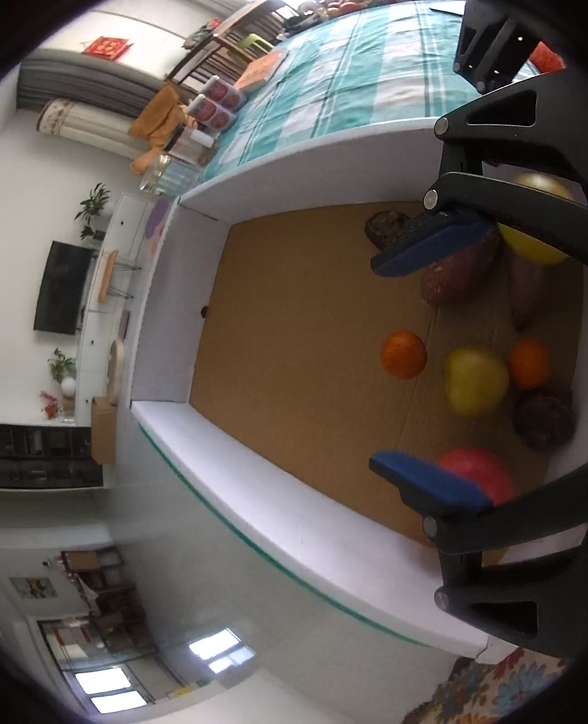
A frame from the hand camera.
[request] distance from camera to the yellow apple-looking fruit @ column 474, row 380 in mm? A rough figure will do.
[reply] 139 mm
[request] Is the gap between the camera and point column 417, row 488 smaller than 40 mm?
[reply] No
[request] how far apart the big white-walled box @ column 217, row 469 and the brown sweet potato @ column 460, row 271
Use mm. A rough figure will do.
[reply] 254 mm
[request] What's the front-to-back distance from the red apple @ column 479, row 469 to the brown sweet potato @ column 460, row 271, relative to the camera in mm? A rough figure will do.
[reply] 35 mm
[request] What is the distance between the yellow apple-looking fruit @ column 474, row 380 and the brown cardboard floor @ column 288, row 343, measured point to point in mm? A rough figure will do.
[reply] 186 mm
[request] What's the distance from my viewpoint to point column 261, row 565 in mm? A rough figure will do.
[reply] 1117 mm
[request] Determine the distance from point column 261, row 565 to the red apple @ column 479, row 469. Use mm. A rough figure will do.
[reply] 1393 mm
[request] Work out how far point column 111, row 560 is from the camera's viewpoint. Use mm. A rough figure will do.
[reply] 2386 mm
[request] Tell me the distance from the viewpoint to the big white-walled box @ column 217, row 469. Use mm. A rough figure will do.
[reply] 235 mm
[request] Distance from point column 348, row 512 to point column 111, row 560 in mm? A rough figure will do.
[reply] 4149 mm
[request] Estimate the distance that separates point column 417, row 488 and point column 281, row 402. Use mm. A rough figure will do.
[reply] 213 mm
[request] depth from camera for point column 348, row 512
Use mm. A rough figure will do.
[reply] 213 mm
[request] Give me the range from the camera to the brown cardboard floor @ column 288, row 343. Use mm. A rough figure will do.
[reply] 284 mm
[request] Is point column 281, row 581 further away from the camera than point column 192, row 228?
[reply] Yes
